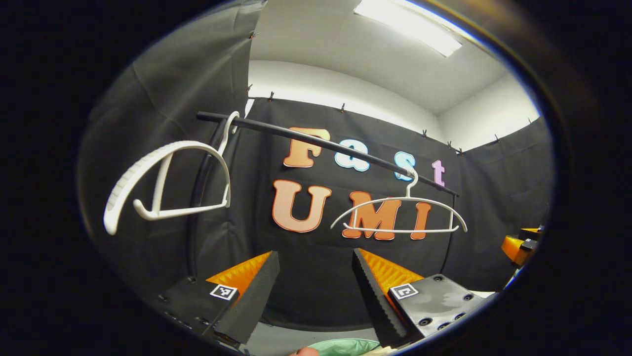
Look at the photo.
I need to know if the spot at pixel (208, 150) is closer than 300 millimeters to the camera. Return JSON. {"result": true}
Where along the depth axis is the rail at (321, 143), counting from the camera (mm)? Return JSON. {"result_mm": 299}
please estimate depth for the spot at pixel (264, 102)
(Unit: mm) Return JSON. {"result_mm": 1111}
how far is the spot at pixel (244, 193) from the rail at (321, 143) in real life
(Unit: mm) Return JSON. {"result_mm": 769}
